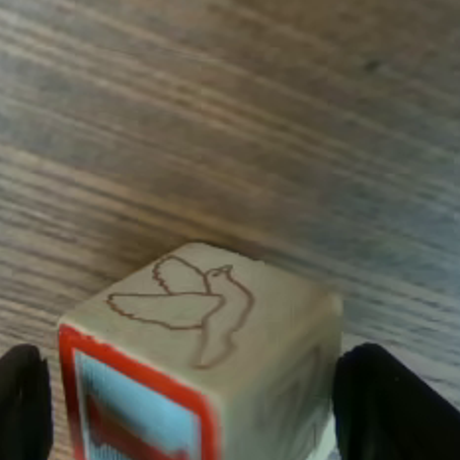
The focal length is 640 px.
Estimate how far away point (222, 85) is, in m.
0.107
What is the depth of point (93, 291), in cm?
11.7
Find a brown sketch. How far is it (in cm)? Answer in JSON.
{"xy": [204, 305], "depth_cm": 9.4}
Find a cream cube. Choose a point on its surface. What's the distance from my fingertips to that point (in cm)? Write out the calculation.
Where the fingertips would meet: pixel (196, 378), depth ≈ 9.5 cm
Cream cube: pixel (204, 344), depth ≈ 8.5 cm
Forward = object depth − fingertip depth = 8.5 − 9.5 = -1.0 cm
Right of the fingertips ≈ 0.1 cm
Down from the fingertips ≈ -0.8 cm
Total distance = √(forward² + right² + down²) = √((-1.0)² + 0.1² + (-0.8)²) = 1.3 cm
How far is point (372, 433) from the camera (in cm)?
8.3
